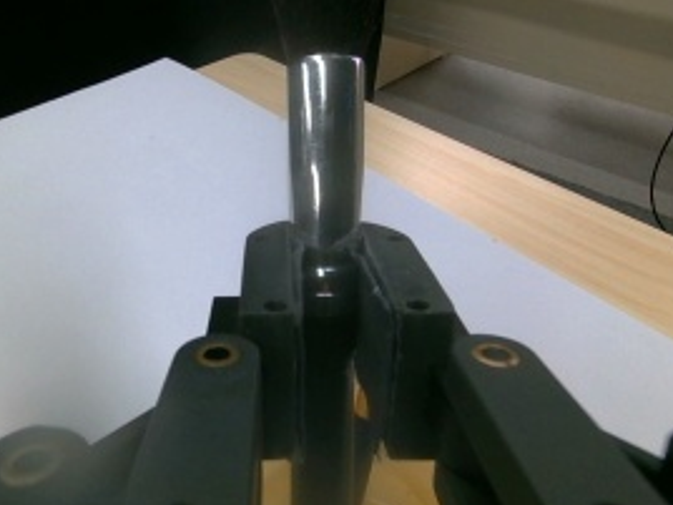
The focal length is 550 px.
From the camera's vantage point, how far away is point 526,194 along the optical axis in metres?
0.396

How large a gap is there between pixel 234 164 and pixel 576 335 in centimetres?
24.4

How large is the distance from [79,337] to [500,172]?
0.311 metres

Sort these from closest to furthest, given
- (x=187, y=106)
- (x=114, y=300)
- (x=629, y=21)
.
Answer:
(x=114, y=300), (x=187, y=106), (x=629, y=21)

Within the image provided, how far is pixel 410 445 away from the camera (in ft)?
0.269

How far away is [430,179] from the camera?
41.1 centimetres

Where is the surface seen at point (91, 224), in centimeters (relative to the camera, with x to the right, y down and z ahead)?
(-16.1, -1.8, 34.2)

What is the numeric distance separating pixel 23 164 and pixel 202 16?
604mm

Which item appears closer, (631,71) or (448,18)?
(631,71)

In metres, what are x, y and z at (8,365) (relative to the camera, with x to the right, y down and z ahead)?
(-0.166, 0.057, 0.259)

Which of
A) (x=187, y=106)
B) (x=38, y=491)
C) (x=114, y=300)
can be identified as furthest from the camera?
(x=187, y=106)

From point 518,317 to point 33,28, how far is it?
746 millimetres

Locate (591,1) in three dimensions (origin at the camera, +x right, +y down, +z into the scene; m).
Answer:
(0.566, -0.564, 1.270)

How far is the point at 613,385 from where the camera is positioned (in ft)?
0.841

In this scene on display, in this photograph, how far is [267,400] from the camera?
77mm

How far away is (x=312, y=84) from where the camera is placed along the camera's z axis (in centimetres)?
8.3

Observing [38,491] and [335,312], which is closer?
[38,491]

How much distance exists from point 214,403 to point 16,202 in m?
0.370

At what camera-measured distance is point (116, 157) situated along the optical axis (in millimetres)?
402

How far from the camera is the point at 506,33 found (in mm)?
1444

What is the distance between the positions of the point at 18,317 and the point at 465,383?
0.941 ft

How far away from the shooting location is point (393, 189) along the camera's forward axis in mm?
369

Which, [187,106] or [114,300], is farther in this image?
[187,106]
